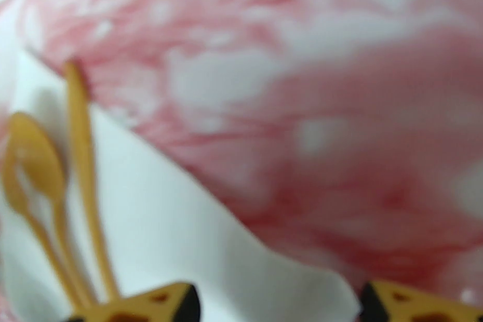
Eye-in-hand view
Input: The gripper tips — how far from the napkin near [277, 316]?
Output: 1.9 centimetres
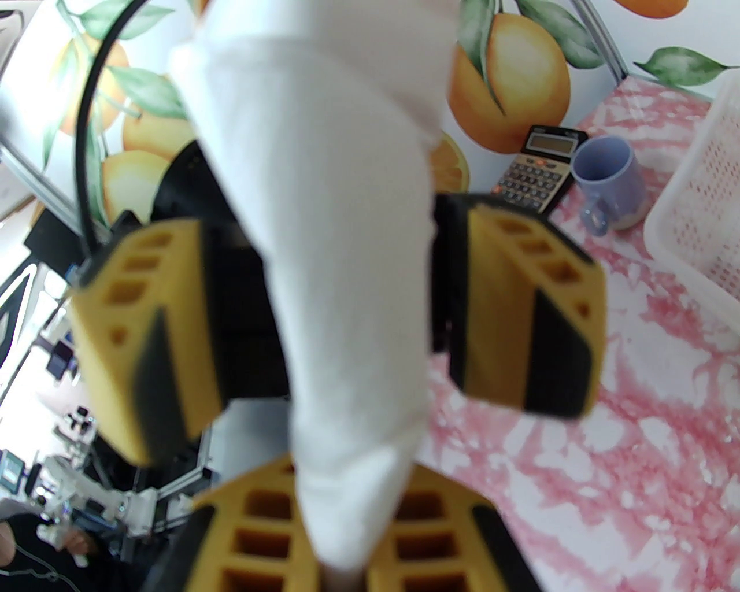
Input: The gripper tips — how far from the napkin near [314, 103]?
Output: 8.4 centimetres
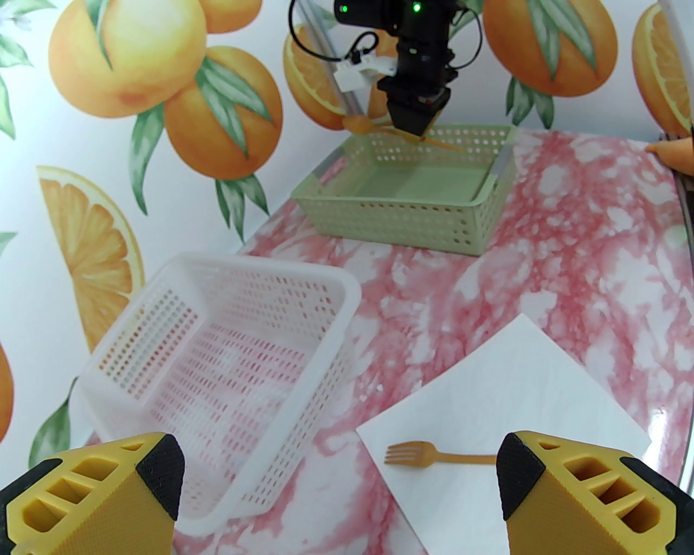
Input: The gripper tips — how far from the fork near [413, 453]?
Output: 21.9 centimetres
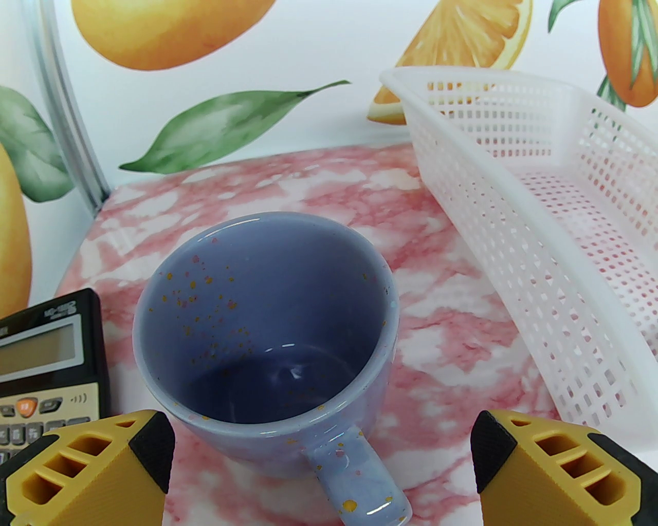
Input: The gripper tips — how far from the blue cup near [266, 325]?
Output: 8.7 centimetres
